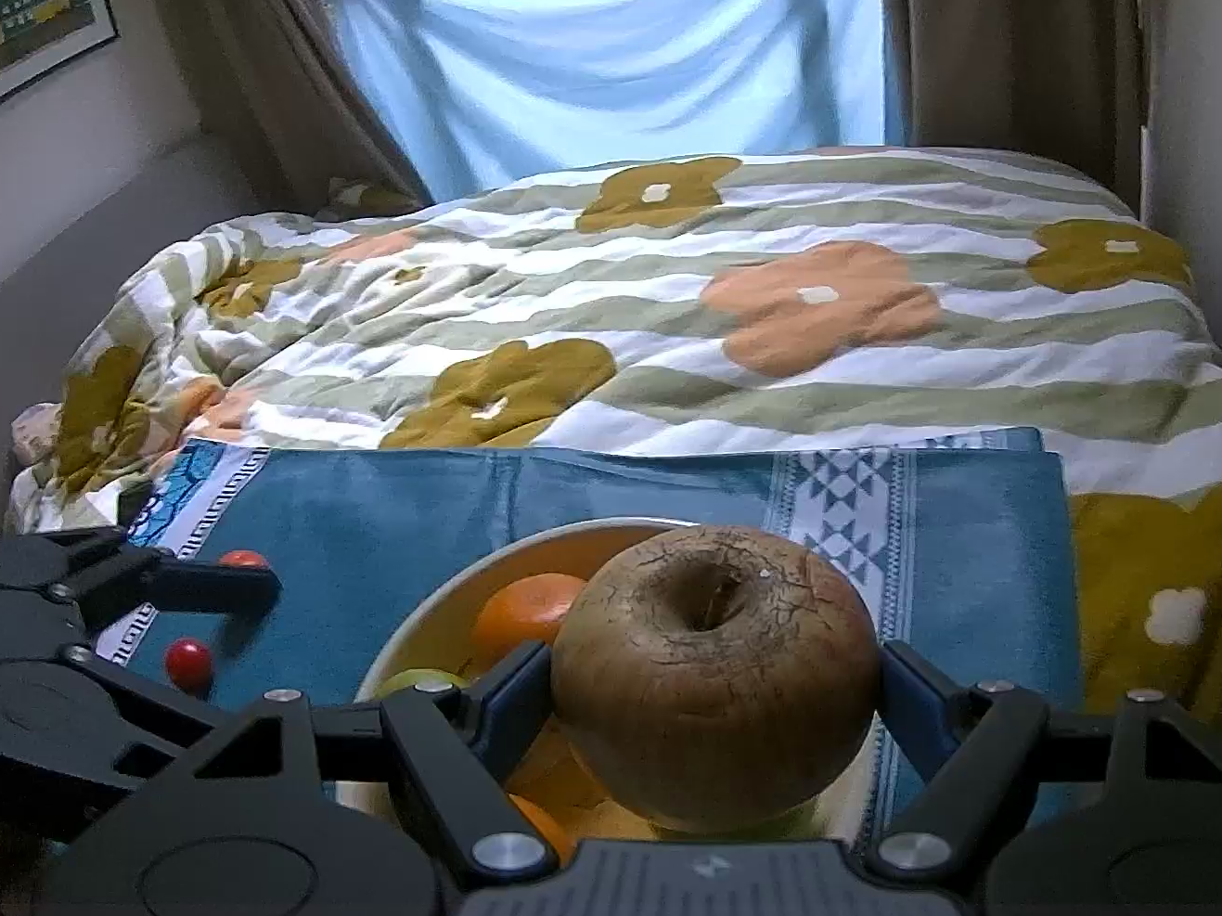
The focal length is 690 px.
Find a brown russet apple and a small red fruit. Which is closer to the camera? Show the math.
Brown russet apple: at (714, 674), depth ≈ 11.1 cm
Small red fruit: at (187, 660), depth ≈ 29.4 cm
Depths: 11.1 < 29.4
Closer to the camera: brown russet apple
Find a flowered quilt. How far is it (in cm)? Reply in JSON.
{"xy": [701, 316], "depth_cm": 80.9}
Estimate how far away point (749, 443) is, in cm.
66.8
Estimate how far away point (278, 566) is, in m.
0.366
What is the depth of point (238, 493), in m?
0.431
